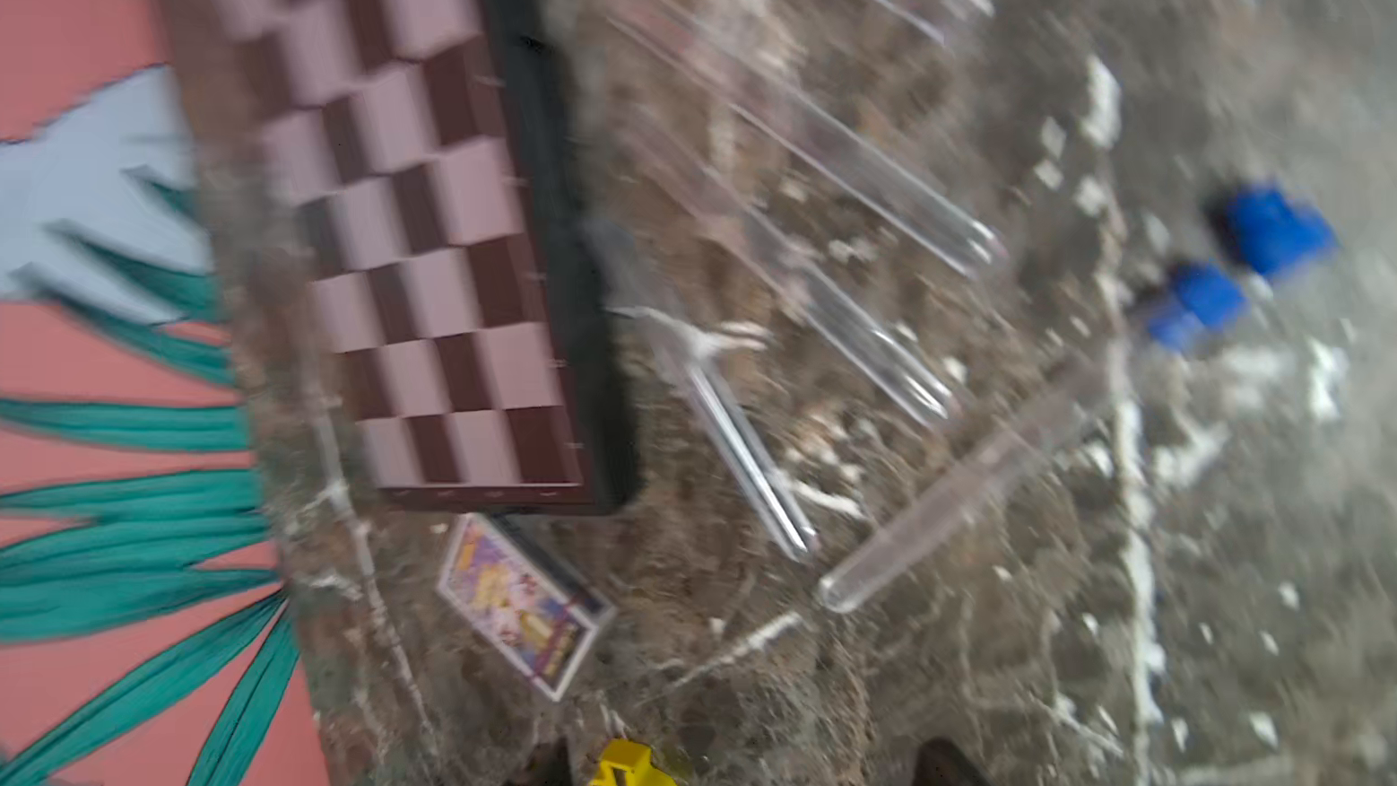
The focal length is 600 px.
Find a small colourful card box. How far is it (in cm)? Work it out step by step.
Pixel: (526, 605)
Opposite edges: (452, 536), (583, 657)
Size in pixels = sqrt((583 - 452)**2 + (657 - 536)**2) = 178 px
Actual size ~ 8.9 cm
Depth = focal length * actual size / size in pixels = 600 * 8.9 / 178 = 30.0 cm
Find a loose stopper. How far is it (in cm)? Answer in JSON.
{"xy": [1277, 228], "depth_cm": 15.4}
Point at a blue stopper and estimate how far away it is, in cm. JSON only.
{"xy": [1194, 307], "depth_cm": 16.7}
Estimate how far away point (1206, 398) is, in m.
0.176
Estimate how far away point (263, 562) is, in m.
0.455
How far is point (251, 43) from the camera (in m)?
0.256
